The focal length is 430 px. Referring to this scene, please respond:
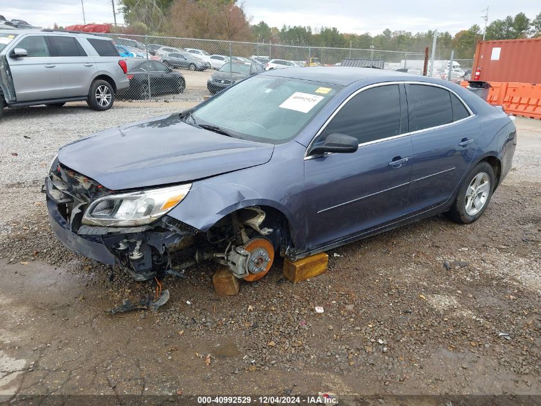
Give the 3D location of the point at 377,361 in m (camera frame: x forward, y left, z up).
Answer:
(2.76, -0.69, -1.01)

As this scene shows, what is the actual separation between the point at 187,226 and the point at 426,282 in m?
2.19

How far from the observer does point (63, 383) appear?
8.01 ft

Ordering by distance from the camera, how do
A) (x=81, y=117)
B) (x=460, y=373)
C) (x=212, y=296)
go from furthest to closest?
(x=81, y=117), (x=212, y=296), (x=460, y=373)

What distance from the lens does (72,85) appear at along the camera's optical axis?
35.0ft

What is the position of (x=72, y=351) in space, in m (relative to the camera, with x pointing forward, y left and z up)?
(2.70, 1.24, -0.93)

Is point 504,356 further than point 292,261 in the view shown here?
No

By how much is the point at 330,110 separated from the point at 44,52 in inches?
366

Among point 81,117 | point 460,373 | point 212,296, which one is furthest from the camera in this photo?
point 81,117

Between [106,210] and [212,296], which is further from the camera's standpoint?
[212,296]

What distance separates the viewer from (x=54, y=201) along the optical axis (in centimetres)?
337

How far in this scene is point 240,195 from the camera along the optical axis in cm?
291

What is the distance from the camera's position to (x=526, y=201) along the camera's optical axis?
19.3ft

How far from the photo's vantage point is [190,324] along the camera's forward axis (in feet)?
9.85

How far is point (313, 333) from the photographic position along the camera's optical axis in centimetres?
299

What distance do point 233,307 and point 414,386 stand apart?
4.39 ft

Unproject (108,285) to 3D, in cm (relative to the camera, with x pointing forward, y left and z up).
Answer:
(338, 128, -65)

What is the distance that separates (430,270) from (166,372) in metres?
2.51

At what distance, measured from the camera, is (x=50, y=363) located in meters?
2.60

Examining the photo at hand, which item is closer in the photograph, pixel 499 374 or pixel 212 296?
pixel 499 374

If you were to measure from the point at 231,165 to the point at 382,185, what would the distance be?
1448 mm

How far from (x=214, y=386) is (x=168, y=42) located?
27279mm

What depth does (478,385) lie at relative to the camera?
2602 mm
